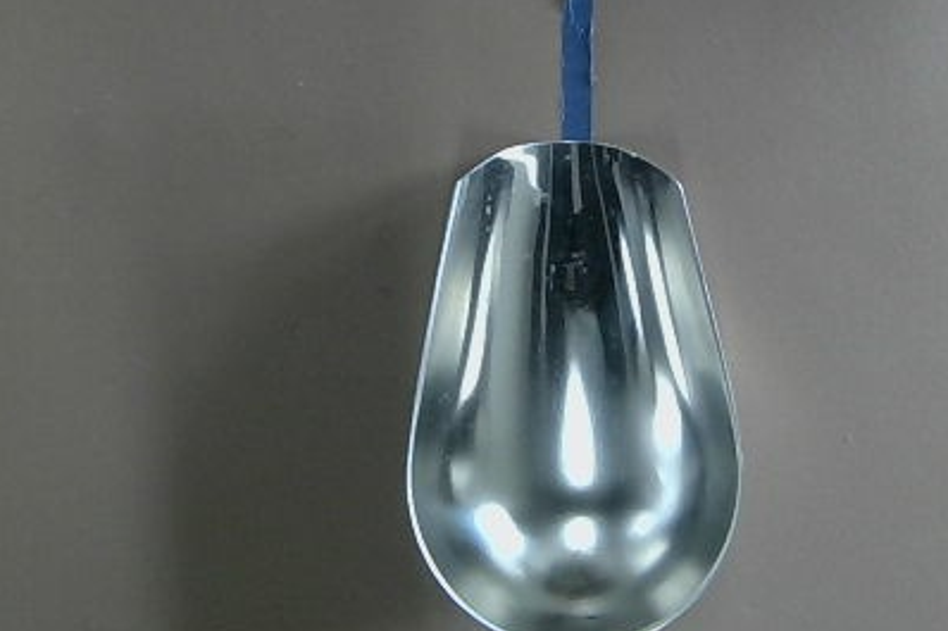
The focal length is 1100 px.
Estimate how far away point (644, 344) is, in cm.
33.3
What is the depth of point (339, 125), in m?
0.357
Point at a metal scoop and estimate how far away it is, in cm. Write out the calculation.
Location: (575, 460)
Endpoints: (414, 430), (738, 462)
Size in pixels = √((738 − 414)² + (462 − 430)²) = 326 px
Actual size ≈ 9.6 cm
Distance = focal length × actual size / size in pixels = 1100 × 9.6 / 326 = 32.4 cm
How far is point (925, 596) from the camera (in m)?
0.357
